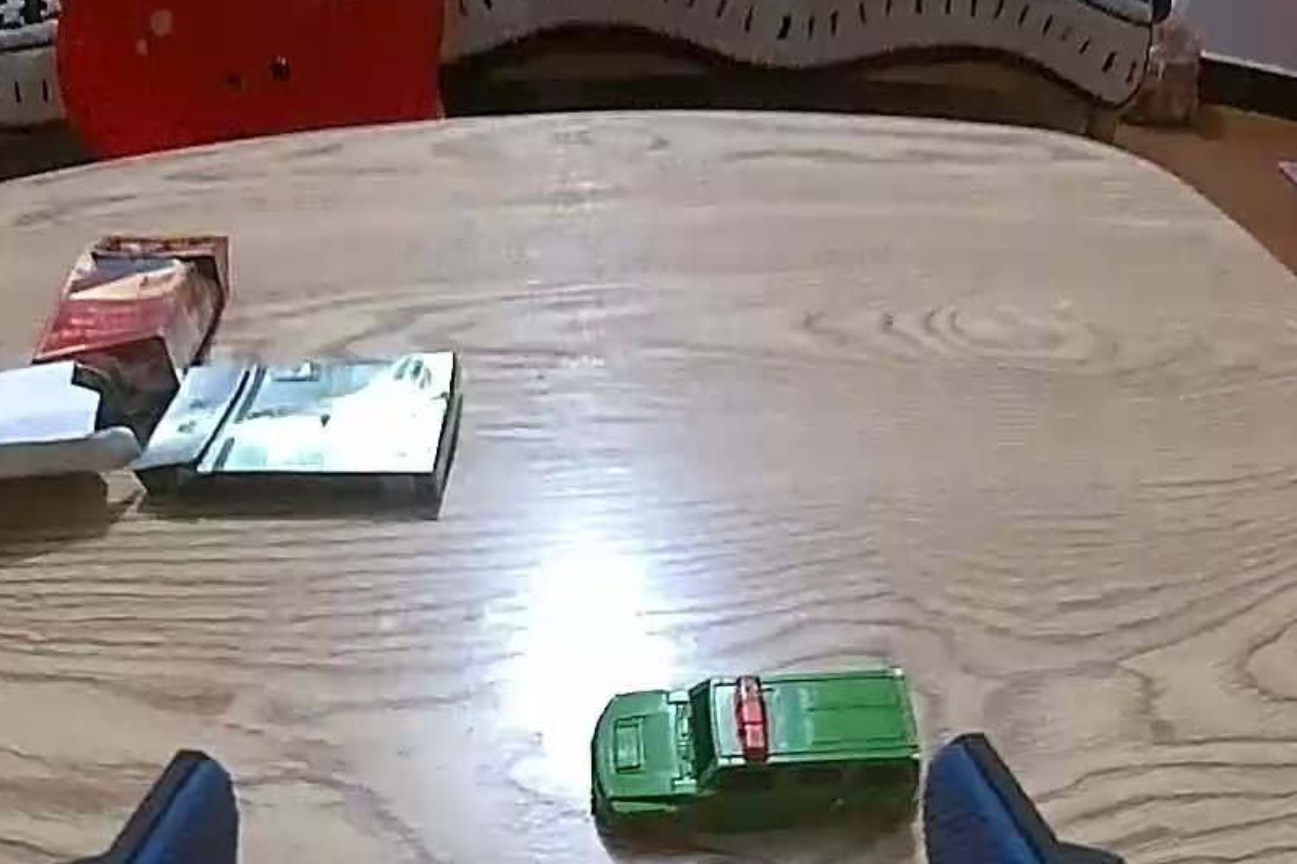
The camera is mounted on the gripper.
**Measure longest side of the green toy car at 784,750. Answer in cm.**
7.5 cm

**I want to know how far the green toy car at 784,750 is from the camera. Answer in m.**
0.213 m

